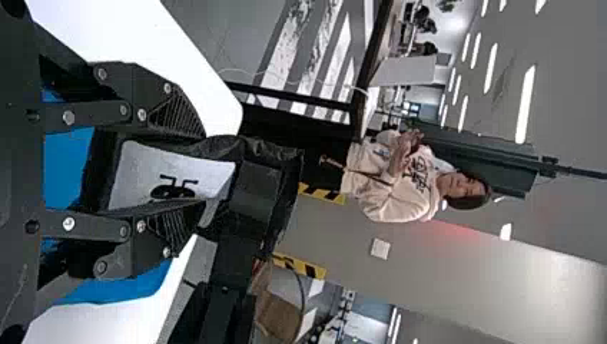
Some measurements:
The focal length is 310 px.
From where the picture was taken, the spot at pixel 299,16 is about 2.827m away.
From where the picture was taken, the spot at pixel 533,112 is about 4.314m away.
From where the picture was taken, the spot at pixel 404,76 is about 1.266m away.
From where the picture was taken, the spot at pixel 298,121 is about 1.902m away.
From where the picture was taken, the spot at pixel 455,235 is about 2.295m away.
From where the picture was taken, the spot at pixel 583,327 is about 2.003m away.
